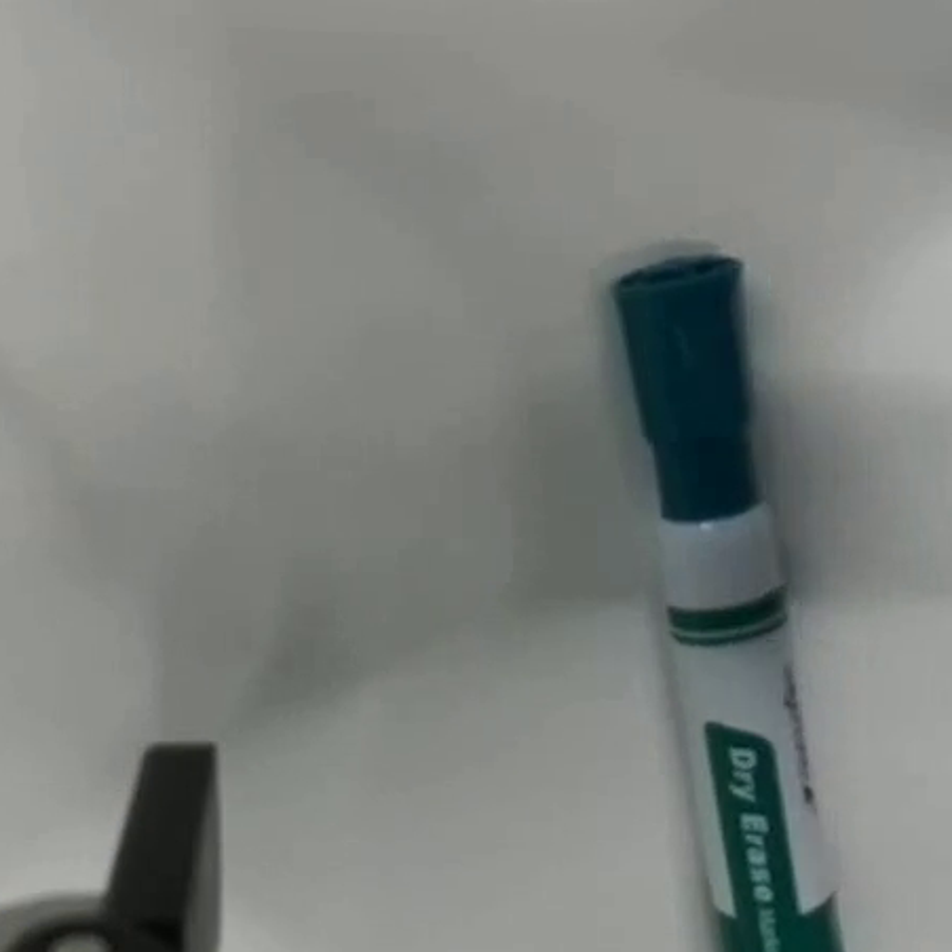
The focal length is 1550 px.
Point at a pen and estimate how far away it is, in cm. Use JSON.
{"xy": [744, 769], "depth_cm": 23.6}
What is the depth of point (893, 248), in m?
0.22
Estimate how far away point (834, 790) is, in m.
0.25
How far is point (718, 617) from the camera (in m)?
0.23
